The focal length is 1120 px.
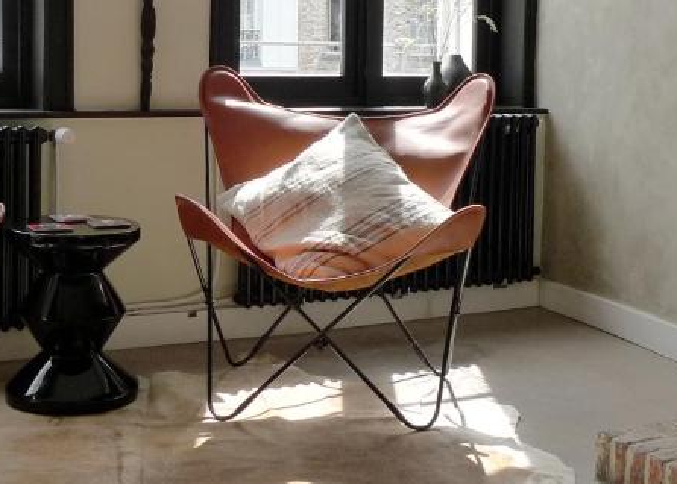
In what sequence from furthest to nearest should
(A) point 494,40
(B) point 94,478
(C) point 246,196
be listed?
1. (A) point 494,40
2. (C) point 246,196
3. (B) point 94,478

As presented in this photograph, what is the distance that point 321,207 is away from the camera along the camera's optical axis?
10.4ft

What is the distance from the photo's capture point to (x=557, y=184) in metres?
4.45

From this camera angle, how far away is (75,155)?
3.60 meters

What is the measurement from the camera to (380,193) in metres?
3.18

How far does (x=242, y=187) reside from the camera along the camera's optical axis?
3329 millimetres

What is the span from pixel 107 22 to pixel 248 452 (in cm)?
158

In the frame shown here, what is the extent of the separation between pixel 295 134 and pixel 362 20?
3.33 feet

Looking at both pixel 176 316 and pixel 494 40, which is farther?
pixel 494 40

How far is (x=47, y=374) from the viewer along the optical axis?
3184mm

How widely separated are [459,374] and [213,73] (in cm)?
122

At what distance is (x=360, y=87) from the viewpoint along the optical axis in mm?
4347

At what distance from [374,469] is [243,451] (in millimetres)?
336

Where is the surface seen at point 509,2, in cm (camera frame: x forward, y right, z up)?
(454, 69, 97)

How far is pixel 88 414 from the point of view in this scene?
3.12 m

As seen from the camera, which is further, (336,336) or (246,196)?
(336,336)

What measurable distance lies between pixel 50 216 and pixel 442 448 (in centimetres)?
138

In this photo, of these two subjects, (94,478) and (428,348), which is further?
(428,348)

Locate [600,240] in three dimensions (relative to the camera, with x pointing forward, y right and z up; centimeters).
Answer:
(423, 96, 1)

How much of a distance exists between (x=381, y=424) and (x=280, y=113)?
1.02m

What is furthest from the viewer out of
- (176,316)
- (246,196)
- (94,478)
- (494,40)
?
(494,40)

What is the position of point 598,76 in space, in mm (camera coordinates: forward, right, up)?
(4179, 959, 614)

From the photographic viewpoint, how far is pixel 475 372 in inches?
144
